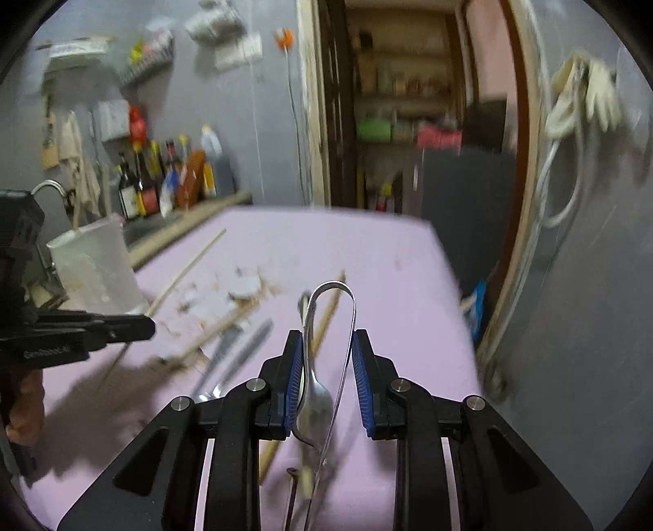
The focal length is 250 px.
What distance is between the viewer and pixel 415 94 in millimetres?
1428

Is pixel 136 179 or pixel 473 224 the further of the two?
pixel 473 224

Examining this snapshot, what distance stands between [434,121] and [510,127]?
885mm

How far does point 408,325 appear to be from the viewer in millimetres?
219

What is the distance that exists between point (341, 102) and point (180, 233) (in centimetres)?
120.4

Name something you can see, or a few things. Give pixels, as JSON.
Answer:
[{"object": "holder", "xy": [94, 266]}]

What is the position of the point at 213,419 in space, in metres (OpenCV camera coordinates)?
(-0.036, 0.047, 0.065)

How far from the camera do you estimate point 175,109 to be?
66.3 cm

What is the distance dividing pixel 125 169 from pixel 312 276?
850mm

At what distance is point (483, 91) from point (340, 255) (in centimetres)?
163.5

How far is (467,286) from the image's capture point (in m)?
1.133

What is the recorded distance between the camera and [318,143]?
26.37 inches

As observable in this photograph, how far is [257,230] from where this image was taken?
1.470 ft

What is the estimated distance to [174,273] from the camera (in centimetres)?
33.8

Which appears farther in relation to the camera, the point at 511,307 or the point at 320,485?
the point at 511,307

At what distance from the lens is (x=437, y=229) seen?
1039 millimetres

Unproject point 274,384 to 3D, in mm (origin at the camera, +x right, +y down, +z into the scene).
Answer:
(-17, 38, 80)

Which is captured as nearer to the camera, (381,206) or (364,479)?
(364,479)
